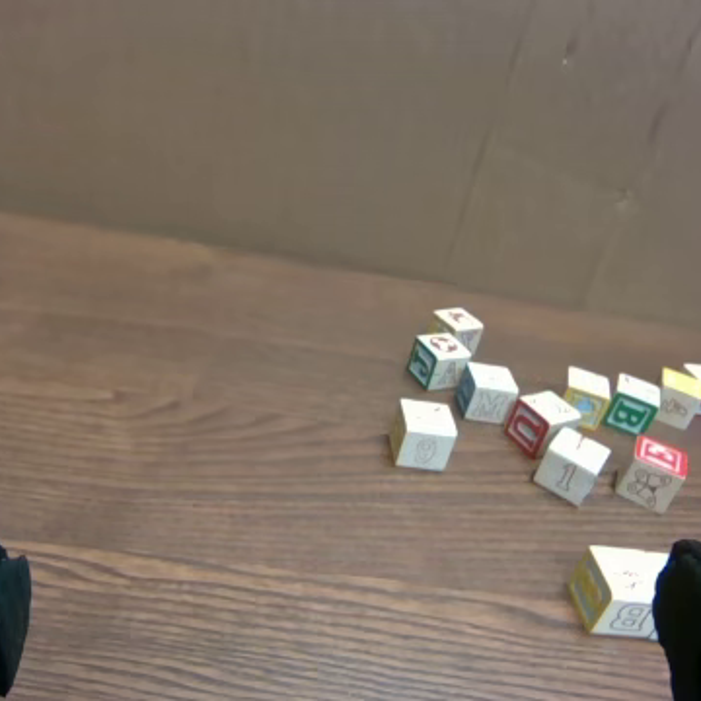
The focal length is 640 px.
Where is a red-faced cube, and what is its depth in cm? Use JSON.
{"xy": [540, 415], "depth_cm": 39.9}
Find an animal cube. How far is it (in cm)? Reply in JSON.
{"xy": [575, 458], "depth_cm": 36.7}
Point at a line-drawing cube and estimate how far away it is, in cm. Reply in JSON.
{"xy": [487, 386], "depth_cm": 41.7}
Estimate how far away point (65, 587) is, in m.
0.27
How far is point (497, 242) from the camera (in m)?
0.61
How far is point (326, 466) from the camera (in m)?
0.36
